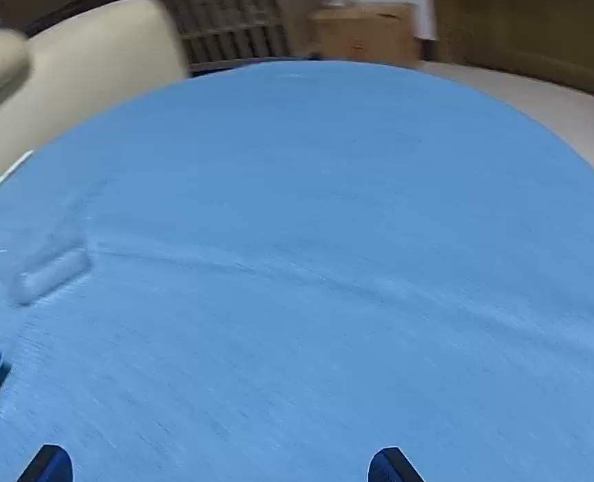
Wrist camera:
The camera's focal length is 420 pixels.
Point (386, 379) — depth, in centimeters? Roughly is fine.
21
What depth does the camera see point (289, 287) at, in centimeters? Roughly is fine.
26
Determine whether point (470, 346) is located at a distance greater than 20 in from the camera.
No.
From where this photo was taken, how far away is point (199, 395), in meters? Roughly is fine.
0.21
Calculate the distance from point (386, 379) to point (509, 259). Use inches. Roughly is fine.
5
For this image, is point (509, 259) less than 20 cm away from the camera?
No.
